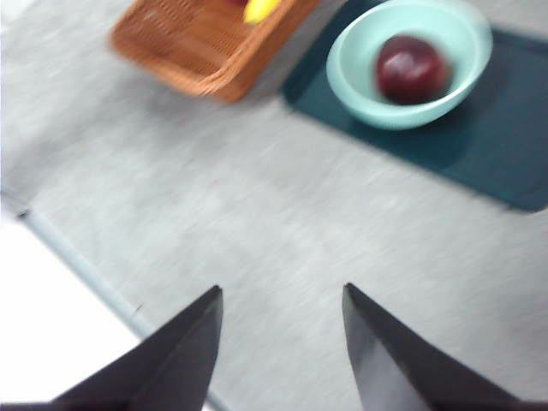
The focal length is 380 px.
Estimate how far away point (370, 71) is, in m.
0.371
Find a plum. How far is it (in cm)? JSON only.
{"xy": [411, 69], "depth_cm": 31.4}
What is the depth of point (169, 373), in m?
0.079
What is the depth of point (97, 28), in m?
0.570
